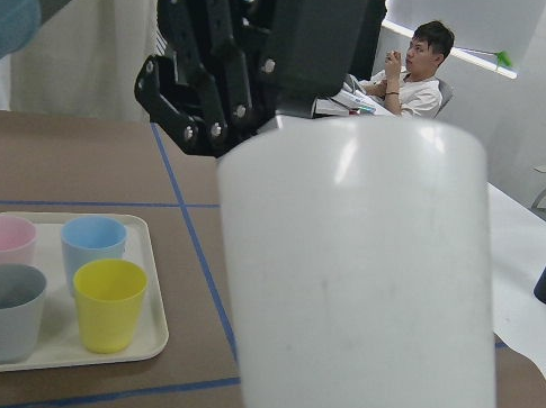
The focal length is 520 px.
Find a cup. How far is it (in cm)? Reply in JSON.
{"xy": [363, 302], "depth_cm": 12.0}
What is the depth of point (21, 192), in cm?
83.3
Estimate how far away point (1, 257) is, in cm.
56.5
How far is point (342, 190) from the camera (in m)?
0.12
